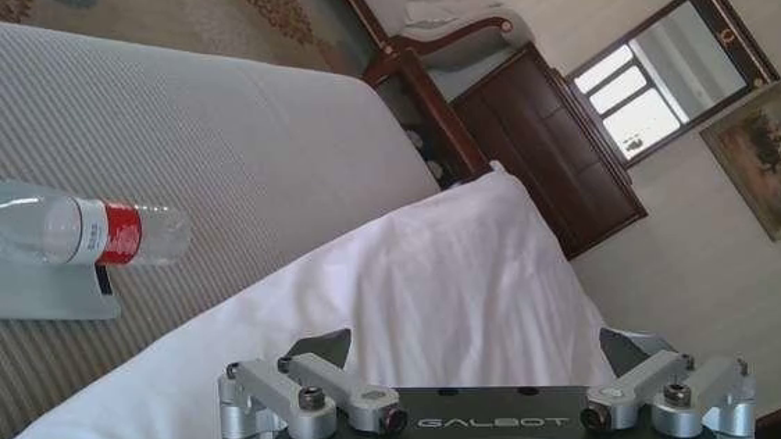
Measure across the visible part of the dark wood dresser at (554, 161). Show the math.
Real size ≈ 112.8 cm
Edges: (493, 73), (606, 236)
Size in pixels = sqrt((606 - 493)^2 + (236 - 73)^2) = 198 px
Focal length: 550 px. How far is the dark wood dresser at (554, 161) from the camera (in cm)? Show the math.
Depth = focal length * real size / size in pixels = 550 * 112.8 / 198 = 313.3 cm
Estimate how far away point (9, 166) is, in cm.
52.6
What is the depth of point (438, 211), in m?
1.058
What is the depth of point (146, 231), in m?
0.536
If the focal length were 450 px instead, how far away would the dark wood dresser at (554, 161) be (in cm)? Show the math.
Depth = focal length * real size / size in pixels = 450 * 112.8 / 198 = 256.4 cm
